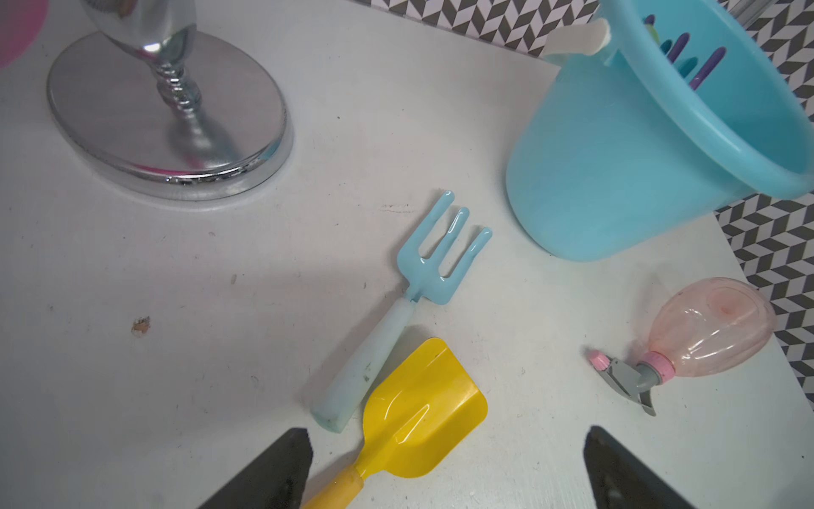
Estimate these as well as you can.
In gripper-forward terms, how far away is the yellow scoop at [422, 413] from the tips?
About 8.7 centimetres along the axis.
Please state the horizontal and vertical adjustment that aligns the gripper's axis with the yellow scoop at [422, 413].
Shift 0.3 centimetres to the left and 10.6 centimetres down.
